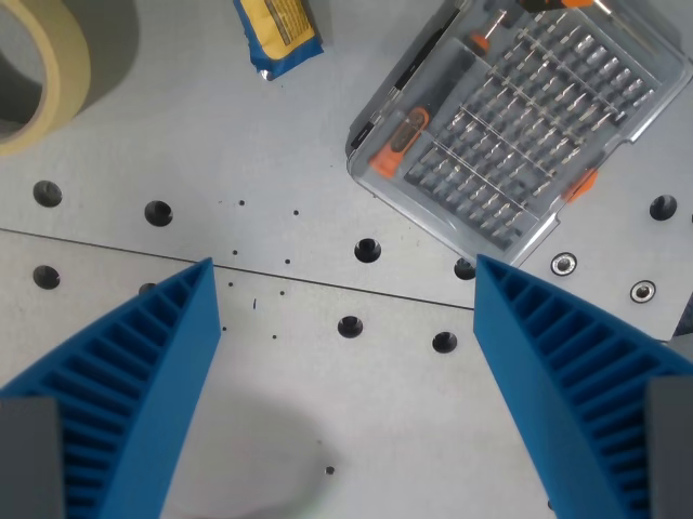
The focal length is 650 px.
The camera is separated from the blue bag near (x=278, y=36) by 35.9 centimeters.
When pixel (x=246, y=495) and pixel (x=467, y=214) are compared by distance to the camera, the closer is pixel (x=467, y=214).
Pixel (x=319, y=178) lies at roughly 42.2 centimeters from the camera.
The camera is separated from pixel (x=220, y=378) by 48.4 centimeters.
Seen from the camera, the pale grey table near (x=292, y=141) lies at a depth of 41.2 centimeters.
From the viewpoint of this photo, pixel (x=148, y=124) is 40.6 centimeters away.
A string stretched from the blue bag near (x=278, y=36) to the pale grey table near (x=292, y=141) would measure 7.1 centimeters.
From where the picture was taken, pixel (x=523, y=37) is about 37.1 centimeters away.
